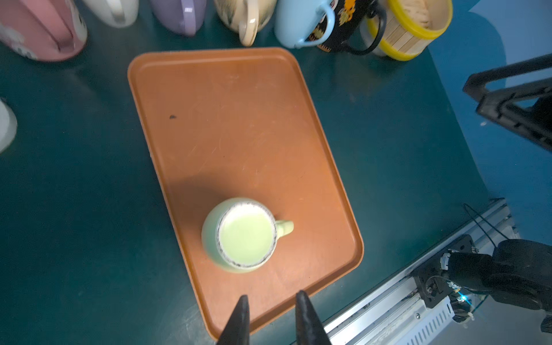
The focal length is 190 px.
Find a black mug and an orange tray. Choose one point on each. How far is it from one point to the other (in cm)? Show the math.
Black mug: pixel (355, 12), depth: about 32.0 cm
Orange tray: pixel (234, 133), depth: about 30.1 cm
Gap in the image plane: about 27.6 cm
Depth gap = 32.0 - 30.1 = 1.9 cm
Straight-line distance = sqrt(gap in the image plane^2 + depth gap^2) = sqrt(27.6^2 + 1.9^2) = 27.7 cm
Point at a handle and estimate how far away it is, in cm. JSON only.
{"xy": [303, 43], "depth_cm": 34.1}
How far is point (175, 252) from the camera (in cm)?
24.7
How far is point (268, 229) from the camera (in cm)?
18.6
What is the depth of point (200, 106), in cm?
29.0
